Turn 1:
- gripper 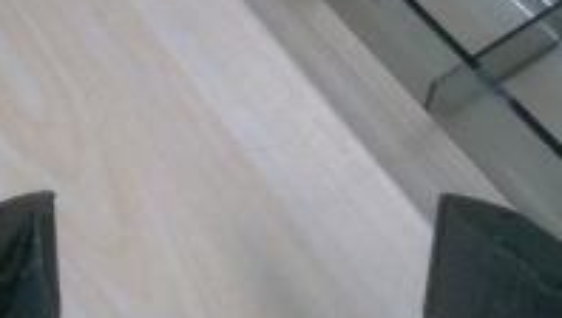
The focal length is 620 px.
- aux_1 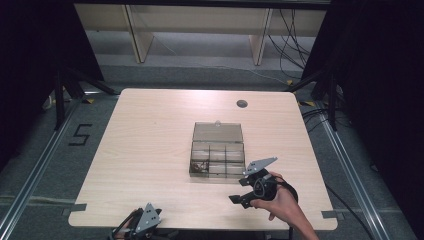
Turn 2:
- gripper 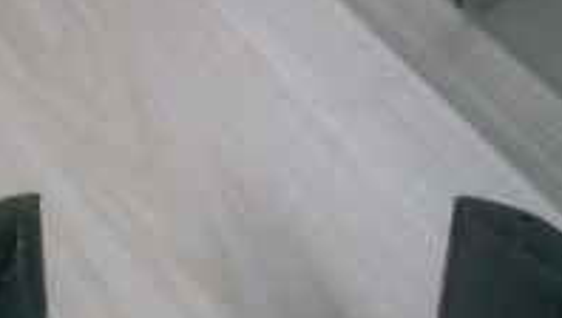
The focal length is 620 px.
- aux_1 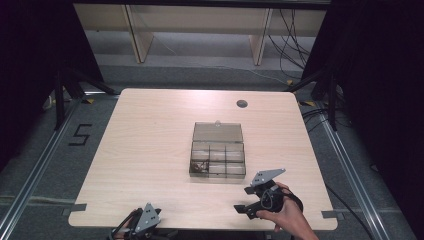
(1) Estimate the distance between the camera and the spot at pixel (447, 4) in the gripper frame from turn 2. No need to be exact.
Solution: 18 cm
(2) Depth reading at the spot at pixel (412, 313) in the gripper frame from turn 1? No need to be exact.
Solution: 16 cm
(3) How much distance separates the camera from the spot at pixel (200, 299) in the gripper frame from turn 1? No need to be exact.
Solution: 17 cm
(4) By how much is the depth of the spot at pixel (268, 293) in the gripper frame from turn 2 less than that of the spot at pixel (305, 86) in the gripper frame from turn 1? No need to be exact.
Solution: 4 cm
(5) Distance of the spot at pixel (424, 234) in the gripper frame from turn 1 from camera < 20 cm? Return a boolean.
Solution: true
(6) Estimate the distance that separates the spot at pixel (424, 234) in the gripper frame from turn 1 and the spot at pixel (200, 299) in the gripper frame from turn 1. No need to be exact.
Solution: 6 cm
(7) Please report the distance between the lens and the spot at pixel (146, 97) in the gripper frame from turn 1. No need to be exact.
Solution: 20 cm
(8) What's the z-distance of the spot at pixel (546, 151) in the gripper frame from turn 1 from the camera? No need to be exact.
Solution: 14 cm
